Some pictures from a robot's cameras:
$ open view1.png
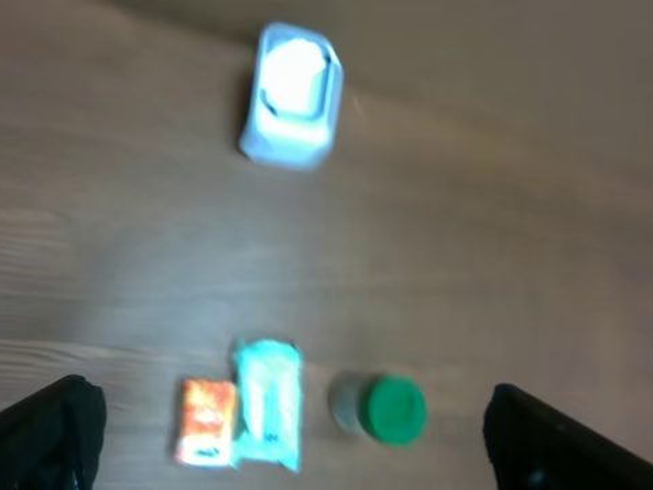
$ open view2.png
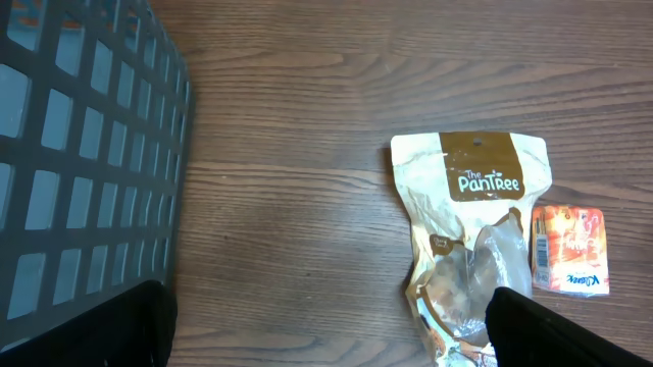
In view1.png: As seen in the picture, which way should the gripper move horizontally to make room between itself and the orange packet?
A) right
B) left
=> A
